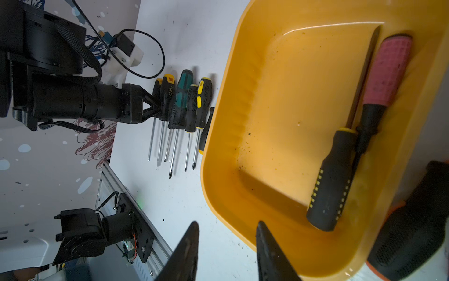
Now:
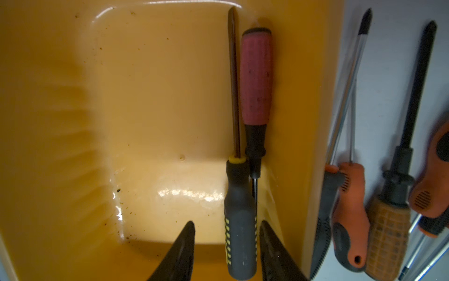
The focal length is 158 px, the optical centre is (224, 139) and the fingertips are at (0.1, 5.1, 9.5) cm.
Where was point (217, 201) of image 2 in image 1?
[314, 165]
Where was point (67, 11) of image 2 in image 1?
[274, 31]
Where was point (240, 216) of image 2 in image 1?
[336, 170]
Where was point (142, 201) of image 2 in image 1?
[260, 146]
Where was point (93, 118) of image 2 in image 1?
[257, 87]
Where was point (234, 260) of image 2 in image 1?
[316, 205]
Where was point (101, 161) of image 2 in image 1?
[249, 112]
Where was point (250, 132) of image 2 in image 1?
[367, 110]
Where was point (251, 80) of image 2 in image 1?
[380, 69]
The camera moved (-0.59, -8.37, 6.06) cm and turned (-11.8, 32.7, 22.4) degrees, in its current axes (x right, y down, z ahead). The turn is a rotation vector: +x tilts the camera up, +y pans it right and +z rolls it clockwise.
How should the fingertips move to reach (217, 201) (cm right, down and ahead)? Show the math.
In image 1: (314, 165)
Lens distortion: small
With the camera's turn undone = (314, 165) rotated by (11.8, -32.7, -22.4) degrees = (214, 116)
Shift in y = 116 - 201 = -85 px
Pixels from centre = 116 - 139 = -23 px
Depth = (focal length * move down - pixels from centre * move ahead) / shift = (158 * (-8.37) - (-23) * 6.06) / (-85) = (-1322.46 - (-139.38)) / (-85) = -1183.08 / (-85) = 13.9 cm
Right of the camera: about -0.6 cm
Down from the camera: about 5.1 cm
From the fingertips = (right, down, depth) - fingertips = (-0.6, 5.1, 13.9) - (0.1, 5.1, 9.5) = (-0.7, 0.0, 4.4) cm
Between the fingers? no
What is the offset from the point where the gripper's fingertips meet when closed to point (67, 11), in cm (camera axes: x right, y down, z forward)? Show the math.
In image 1: (274, 31)
Lens distortion: small, but non-square pixels can throw off triangulation
Depth: about 9.4 cm
Right of the camera: about -9.4 cm
Down from the camera: about -7.1 cm
From the fingertips = (right, down, depth) - fingertips = (-9.4, -7.1, 9.4) - (0.1, 5.1, 9.5) = (-9.5, -12.2, -0.1) cm
Between the fingers? no
